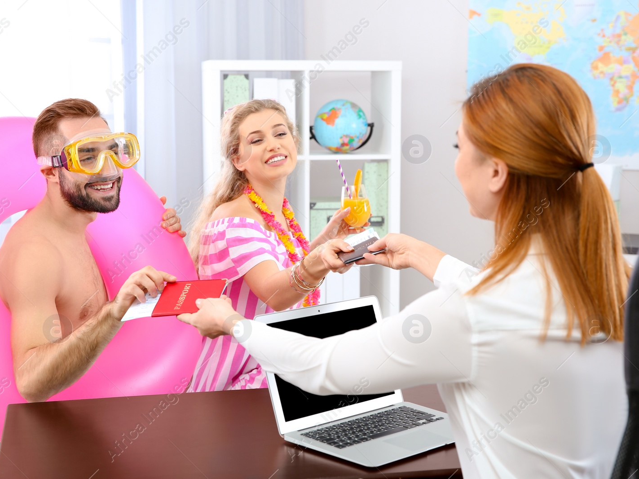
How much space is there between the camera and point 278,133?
6.28ft

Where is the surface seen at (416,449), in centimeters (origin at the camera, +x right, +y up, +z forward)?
(18, -38, 111)

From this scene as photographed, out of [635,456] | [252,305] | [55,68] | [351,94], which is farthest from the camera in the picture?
[351,94]

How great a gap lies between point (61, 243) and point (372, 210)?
69.3 inches

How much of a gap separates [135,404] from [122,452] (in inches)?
8.5

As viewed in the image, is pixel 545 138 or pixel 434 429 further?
pixel 434 429

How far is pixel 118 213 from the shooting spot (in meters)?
1.73

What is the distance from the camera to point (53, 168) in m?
1.56

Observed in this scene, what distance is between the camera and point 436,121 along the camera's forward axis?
347 centimetres

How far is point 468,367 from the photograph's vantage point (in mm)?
852

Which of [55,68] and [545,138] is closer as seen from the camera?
[545,138]

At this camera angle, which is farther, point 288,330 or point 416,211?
point 416,211

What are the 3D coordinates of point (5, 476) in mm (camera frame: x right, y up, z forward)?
(-504, -380, 989)

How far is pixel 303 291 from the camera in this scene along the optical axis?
1.64m

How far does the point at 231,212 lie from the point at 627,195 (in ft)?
7.04

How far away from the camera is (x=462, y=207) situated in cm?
357

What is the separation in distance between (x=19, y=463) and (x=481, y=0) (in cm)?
313

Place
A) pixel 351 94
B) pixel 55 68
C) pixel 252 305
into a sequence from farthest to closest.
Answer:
pixel 351 94
pixel 55 68
pixel 252 305

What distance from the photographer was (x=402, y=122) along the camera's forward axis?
3457 millimetres

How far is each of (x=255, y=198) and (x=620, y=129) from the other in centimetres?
208

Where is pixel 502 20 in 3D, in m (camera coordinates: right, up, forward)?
(0.98, 1.18, 3.28)

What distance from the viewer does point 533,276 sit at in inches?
33.1

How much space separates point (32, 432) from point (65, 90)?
1.96m
